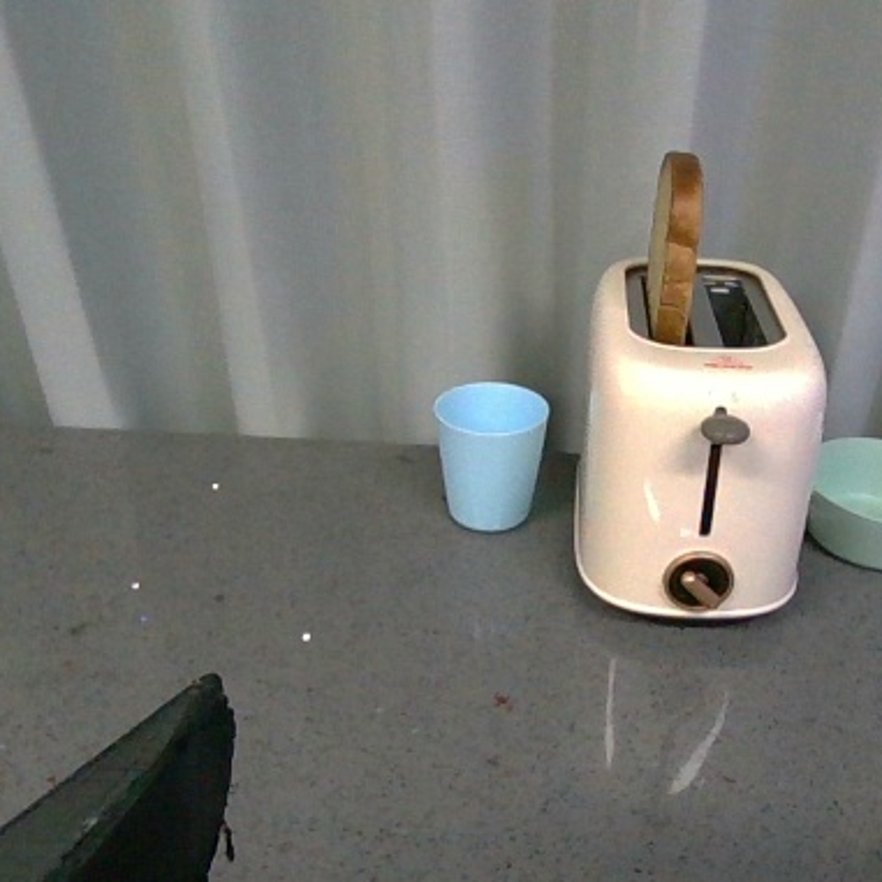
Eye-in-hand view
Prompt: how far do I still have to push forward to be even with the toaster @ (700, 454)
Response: 36.2 centimetres

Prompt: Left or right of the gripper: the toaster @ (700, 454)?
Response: right

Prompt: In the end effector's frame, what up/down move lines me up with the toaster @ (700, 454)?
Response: down: 14.7 centimetres

